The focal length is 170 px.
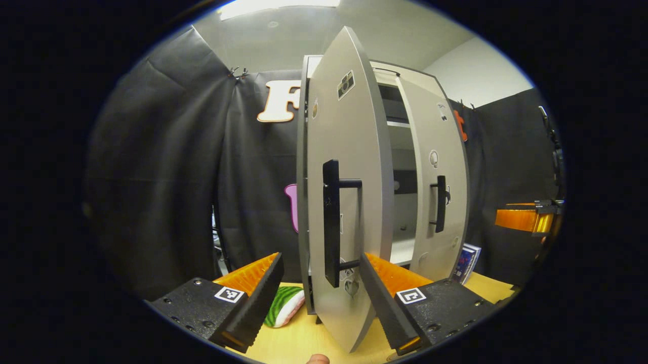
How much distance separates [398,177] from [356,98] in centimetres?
59.5

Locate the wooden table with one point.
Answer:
(298,338)

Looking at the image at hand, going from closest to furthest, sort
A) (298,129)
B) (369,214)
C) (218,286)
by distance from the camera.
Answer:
(218,286), (369,214), (298,129)

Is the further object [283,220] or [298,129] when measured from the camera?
[283,220]

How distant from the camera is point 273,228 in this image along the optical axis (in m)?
0.712

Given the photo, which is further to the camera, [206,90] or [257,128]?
[257,128]

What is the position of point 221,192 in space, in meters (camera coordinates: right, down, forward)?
(-0.442, 0.034, 0.600)

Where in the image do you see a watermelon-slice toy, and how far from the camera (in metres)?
[283, 303], 0.494 metres

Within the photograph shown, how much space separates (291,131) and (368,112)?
24.22 inches

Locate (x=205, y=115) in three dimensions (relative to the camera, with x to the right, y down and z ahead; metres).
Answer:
(-0.474, -0.318, 0.461)

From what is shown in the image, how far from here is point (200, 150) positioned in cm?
46.3

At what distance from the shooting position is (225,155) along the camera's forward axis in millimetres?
608

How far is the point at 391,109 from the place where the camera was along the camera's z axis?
57.7 centimetres

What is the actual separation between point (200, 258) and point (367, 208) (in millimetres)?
640

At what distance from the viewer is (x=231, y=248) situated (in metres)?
0.616

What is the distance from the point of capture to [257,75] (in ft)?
2.184

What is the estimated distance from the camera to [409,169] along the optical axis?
67.2cm

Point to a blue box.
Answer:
(466, 262)

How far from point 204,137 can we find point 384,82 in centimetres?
68.6

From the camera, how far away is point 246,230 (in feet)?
2.242
